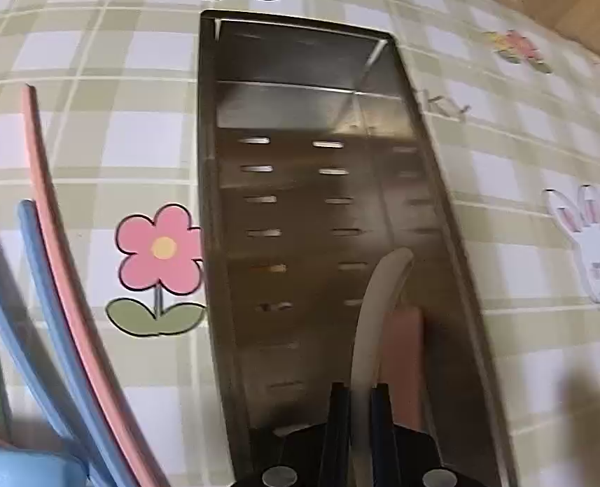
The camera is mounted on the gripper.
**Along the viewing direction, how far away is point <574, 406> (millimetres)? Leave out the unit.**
188

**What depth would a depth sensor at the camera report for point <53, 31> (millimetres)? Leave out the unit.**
196

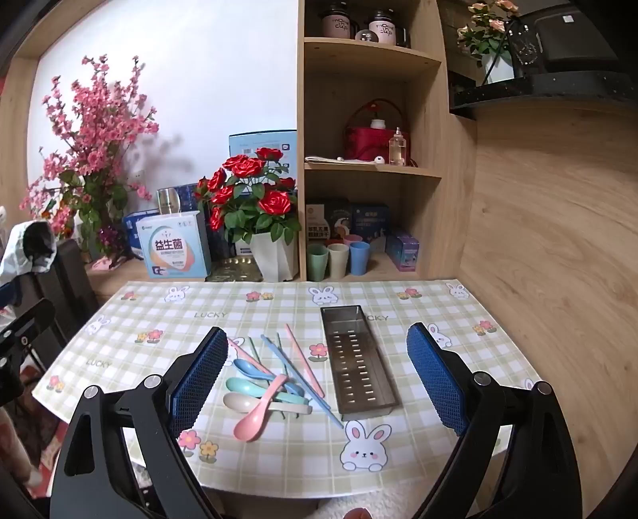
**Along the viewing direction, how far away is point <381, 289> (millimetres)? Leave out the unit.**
723

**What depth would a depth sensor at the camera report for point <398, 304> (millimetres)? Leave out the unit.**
646

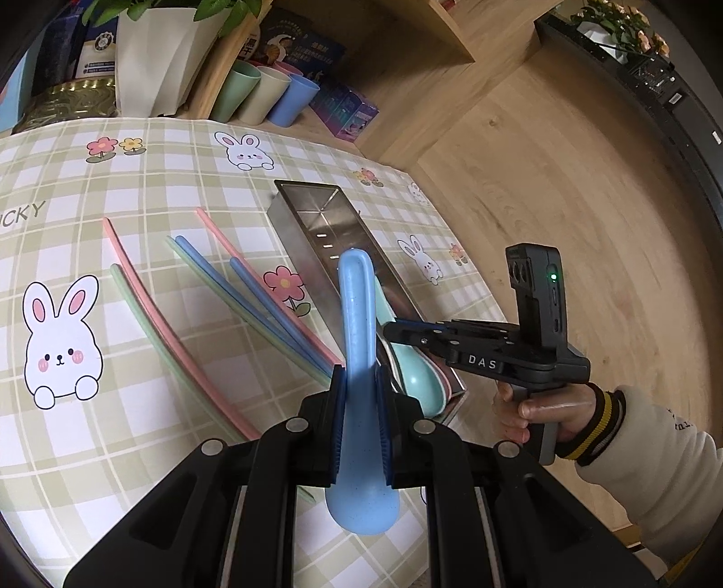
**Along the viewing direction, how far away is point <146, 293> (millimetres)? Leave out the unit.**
161

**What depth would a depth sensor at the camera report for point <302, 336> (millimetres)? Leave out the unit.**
226

